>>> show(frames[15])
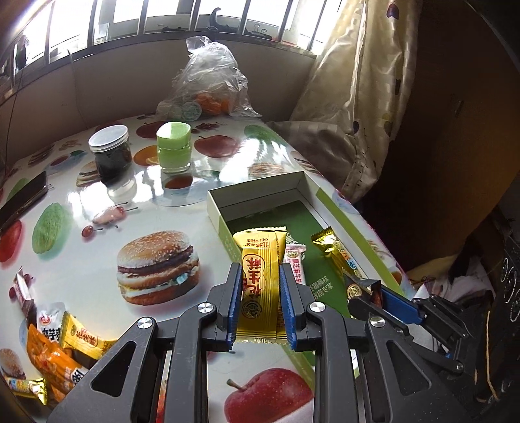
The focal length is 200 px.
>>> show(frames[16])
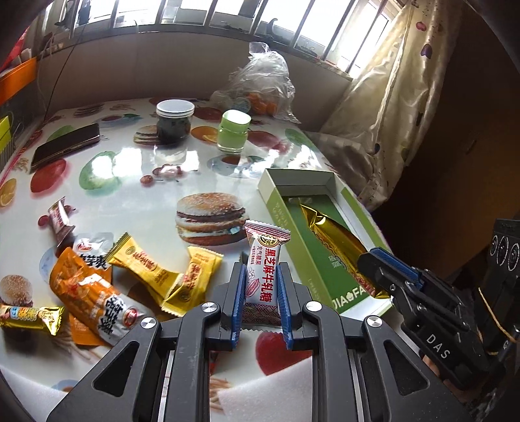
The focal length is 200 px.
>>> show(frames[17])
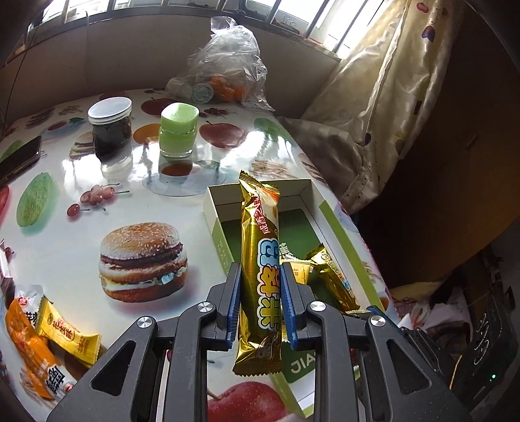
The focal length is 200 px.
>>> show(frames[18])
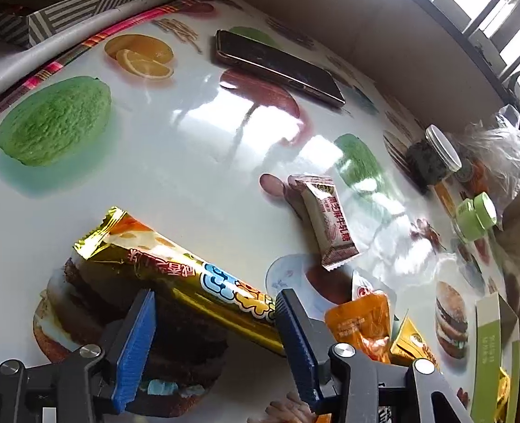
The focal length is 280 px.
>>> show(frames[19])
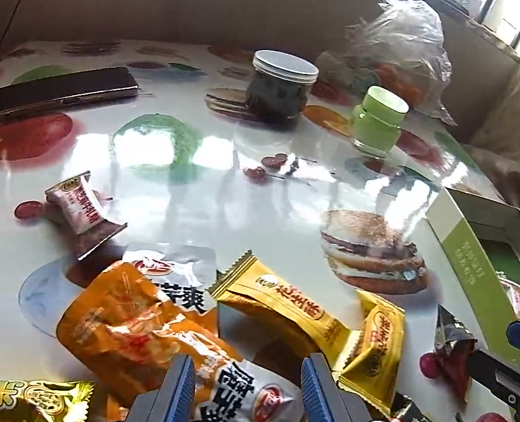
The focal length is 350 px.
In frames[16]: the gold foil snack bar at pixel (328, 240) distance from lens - 170mm
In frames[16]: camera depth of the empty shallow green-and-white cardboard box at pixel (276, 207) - 259mm
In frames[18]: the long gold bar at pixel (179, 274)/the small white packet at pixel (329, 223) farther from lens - the small white packet
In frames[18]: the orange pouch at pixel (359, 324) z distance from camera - 154mm
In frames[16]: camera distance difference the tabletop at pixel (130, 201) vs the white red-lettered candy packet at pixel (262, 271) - 102mm
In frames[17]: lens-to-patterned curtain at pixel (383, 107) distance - 444mm
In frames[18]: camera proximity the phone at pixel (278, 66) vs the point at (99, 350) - the point at (99, 350)
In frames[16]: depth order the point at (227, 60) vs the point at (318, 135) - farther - the point at (318, 135)
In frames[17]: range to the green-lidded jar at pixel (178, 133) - 224mm
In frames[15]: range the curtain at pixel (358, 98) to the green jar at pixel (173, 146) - 545mm
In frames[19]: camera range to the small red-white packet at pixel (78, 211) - 188mm
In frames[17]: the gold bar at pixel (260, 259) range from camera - 111mm
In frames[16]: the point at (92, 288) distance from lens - 129mm
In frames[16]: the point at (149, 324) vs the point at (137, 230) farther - the point at (137, 230)
